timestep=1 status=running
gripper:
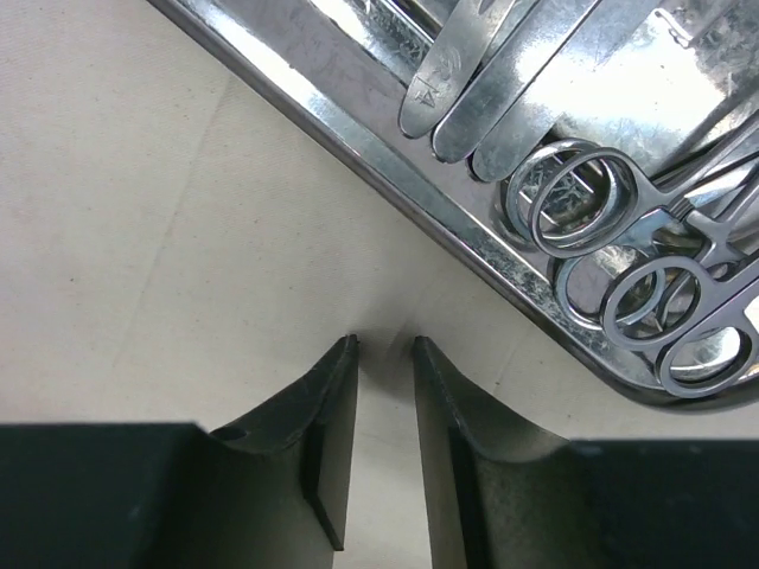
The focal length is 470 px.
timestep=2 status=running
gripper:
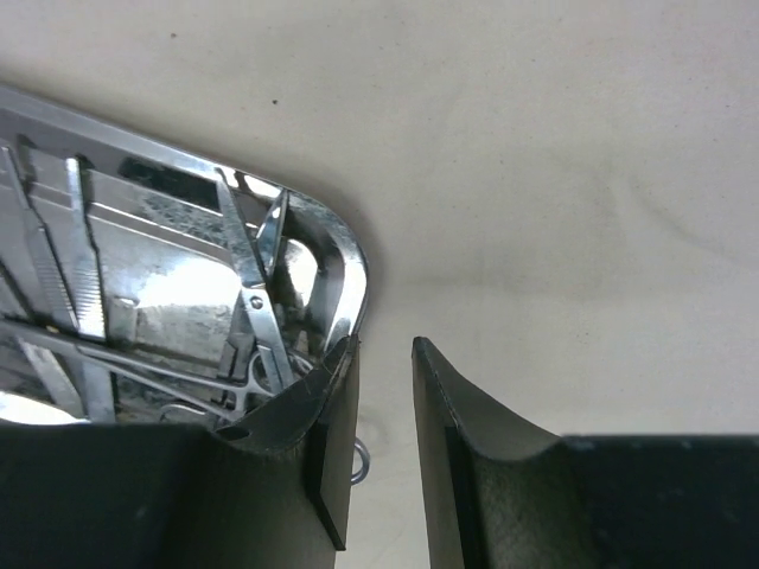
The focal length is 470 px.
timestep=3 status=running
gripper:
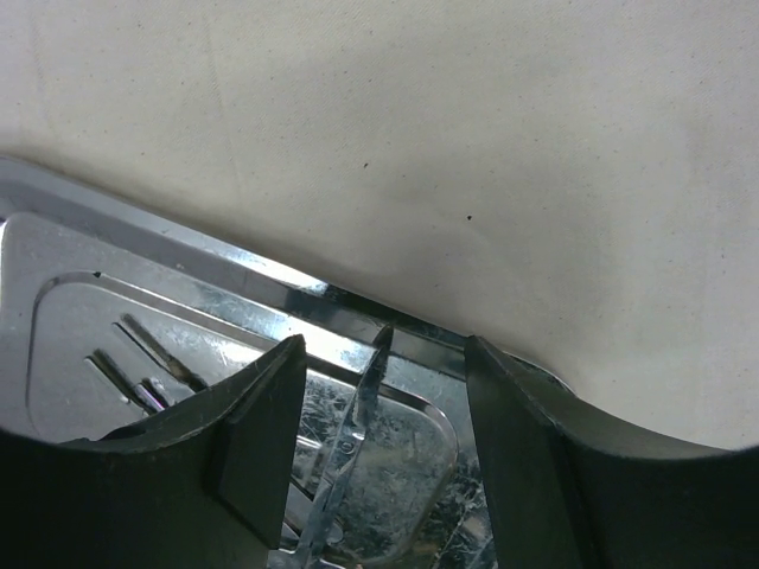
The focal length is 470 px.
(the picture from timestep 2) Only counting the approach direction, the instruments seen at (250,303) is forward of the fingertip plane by 1.0in.
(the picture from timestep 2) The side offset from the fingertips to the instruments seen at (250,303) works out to 2.0in to the left.
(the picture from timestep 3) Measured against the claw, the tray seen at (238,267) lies left.
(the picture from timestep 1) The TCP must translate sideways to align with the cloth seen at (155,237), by 2.7in to the left.
